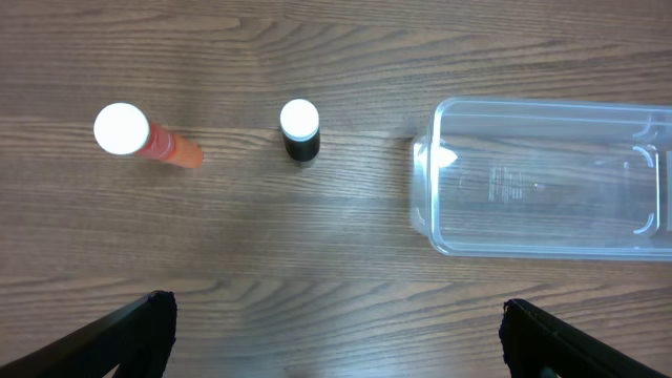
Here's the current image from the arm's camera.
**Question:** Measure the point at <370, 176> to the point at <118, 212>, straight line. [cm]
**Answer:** 26.8 centimeters

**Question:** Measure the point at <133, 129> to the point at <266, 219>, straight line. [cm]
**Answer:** 16.6 centimeters

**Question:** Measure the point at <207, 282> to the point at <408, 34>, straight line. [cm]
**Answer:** 35.1 centimeters

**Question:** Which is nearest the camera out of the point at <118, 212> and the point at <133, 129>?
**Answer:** the point at <133, 129>

